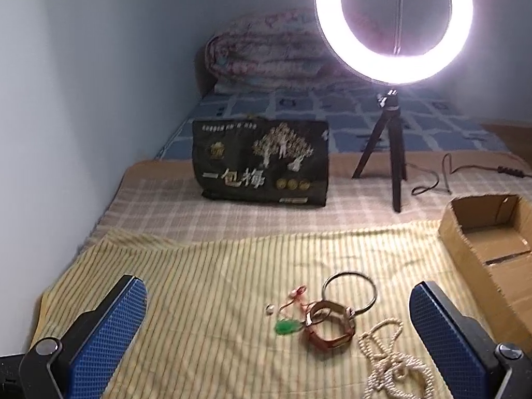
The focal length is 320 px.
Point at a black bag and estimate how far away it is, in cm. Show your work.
Position in the image: (252, 158)
Edge pixels: (193, 158), (328, 163)
Apparent size = √((328 − 193)² + (163 − 158)²) = 135 px
Actual size ≈ 23.5 cm
Distance = focal length × actual size ÷ apparent size = 320 × 23.5 ÷ 135 = 55.7 cm
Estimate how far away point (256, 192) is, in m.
0.55
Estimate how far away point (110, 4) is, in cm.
52.3
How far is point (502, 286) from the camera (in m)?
0.35
